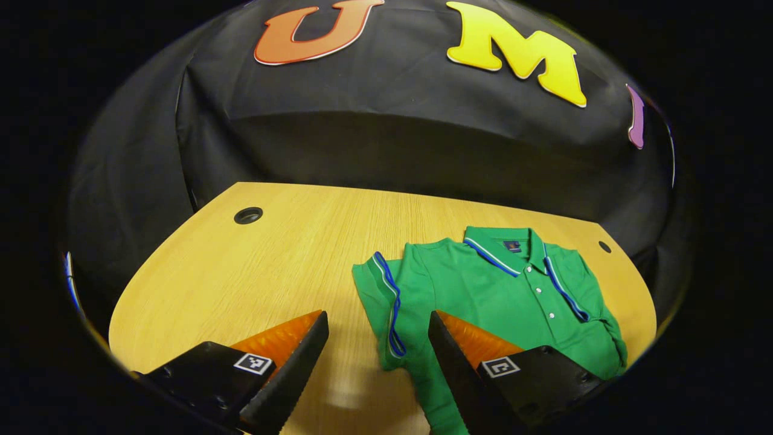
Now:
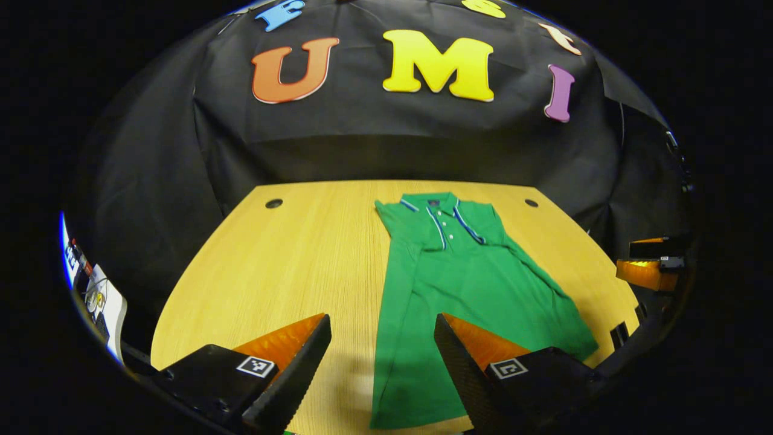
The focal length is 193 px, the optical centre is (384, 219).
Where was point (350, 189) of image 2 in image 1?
[377, 206]
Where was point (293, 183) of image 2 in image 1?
[290, 186]
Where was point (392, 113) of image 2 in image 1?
[462, 93]
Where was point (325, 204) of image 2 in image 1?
[330, 230]
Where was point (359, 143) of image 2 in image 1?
[401, 132]
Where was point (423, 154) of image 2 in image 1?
[494, 165]
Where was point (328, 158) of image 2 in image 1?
[347, 152]
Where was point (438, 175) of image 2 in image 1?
[505, 198]
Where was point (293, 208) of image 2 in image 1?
[275, 231]
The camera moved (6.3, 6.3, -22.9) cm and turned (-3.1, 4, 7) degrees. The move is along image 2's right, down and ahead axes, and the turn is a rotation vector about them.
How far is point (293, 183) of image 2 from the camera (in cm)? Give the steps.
In image 1: (290, 186)
Lens distortion: too large to triangulate
Estimated depth ≈ 61.6 cm
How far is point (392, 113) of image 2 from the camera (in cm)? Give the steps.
In image 1: (462, 93)
Lens distortion: too large to triangulate
Estimated depth ≈ 47.3 cm
